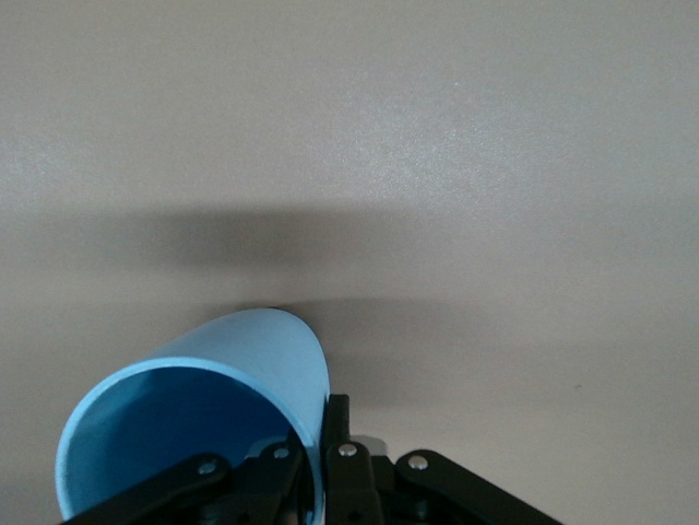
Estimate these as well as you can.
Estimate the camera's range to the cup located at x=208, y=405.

19.2 cm.

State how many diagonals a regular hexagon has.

A regular hexagon has nine diagonals.

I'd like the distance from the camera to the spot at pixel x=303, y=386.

13.9 cm.

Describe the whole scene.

A black gripper holds a light blue cup by its wall, with one finger inside the cup and the other outside. The cup is tilted so its open end faces the camera. Behind it is a plain, slightly shiny grey surface with soft shadows.

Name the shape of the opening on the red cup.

The cup is light blue, not red; its opening is round.

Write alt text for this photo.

A black gripper pinches the side of a light blue cup over a plain grey surface.

